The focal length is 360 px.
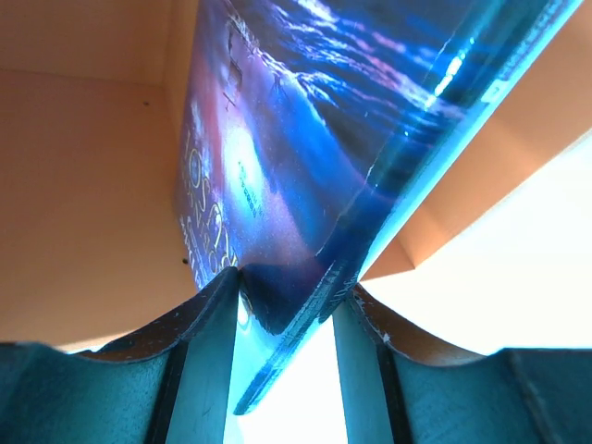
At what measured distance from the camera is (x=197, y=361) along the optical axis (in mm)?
59

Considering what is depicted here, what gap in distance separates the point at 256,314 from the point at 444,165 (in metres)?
0.089

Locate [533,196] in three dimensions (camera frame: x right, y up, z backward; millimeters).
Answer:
(160, 19, -242)

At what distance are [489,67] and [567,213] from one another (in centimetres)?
21.2

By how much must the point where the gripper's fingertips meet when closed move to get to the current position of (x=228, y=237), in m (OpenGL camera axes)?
(-0.026, 0.015, -0.011)

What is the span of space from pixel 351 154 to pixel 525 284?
0.746 ft

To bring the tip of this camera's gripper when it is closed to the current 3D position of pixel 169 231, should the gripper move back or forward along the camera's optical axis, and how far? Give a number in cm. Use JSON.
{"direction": "forward", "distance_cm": 9.4}

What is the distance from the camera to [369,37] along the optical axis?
8.0 cm

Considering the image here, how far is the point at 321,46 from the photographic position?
94mm

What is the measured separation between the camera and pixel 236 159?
145mm

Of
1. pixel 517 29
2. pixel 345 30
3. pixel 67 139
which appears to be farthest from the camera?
pixel 67 139

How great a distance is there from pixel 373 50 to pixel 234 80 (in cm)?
7.4

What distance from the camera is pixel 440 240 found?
0.298m

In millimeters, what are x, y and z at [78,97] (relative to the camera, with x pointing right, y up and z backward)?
(-167, 98, -275)

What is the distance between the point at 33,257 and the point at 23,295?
0.022m

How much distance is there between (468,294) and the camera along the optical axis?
0.289 metres

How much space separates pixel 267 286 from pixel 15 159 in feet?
0.677

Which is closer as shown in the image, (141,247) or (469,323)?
(141,247)

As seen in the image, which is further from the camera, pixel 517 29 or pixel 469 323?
pixel 469 323

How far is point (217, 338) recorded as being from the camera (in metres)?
0.079

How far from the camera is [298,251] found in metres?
0.109

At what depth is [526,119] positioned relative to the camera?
0.765ft

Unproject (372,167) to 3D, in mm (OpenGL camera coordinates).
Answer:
(17, 13, -81)

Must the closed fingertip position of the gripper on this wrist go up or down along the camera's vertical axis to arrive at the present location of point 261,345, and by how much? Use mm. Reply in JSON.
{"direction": "down", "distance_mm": 25}

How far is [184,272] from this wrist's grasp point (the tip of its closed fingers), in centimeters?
10.6

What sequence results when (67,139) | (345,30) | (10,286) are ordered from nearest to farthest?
(345,30) → (10,286) → (67,139)

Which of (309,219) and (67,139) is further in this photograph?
(67,139)
